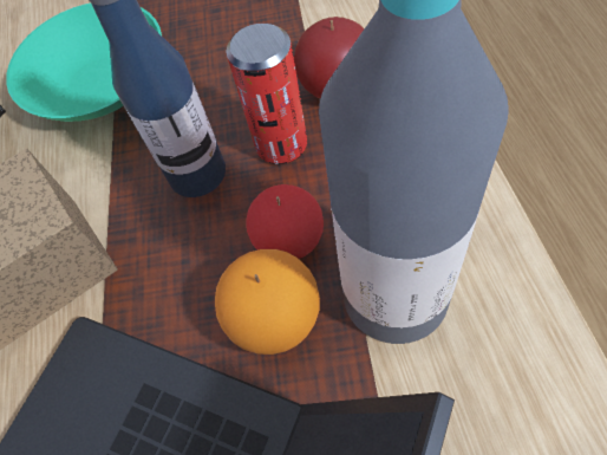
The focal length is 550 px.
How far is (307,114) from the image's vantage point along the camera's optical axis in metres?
0.57

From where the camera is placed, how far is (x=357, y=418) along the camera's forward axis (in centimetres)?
30.4

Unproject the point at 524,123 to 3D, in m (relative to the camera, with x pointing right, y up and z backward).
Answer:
(0.543, 0.255, -1.363)

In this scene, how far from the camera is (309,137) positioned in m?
0.56

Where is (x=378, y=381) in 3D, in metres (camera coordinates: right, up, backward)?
(0.059, -0.120, -0.432)

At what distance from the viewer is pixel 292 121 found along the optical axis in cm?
49.4

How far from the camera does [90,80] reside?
2.065ft

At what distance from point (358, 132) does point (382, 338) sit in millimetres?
239

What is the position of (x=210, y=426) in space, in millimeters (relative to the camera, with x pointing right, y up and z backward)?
(-71, -151, -414)

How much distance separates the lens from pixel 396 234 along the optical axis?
0.936 feet

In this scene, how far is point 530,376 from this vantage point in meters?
0.42

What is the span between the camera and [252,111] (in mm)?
477

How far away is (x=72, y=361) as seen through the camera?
0.45 metres
